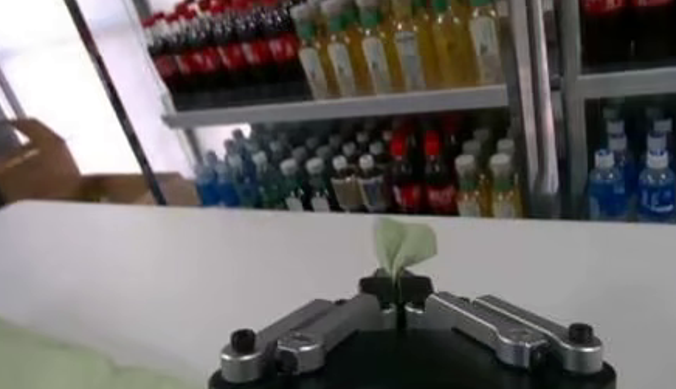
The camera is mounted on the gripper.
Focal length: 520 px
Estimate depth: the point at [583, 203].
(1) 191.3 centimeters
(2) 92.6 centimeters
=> (2)
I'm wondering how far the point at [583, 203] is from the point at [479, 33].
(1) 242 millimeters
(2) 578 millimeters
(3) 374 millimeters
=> (3)
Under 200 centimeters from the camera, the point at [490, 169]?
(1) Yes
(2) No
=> (1)
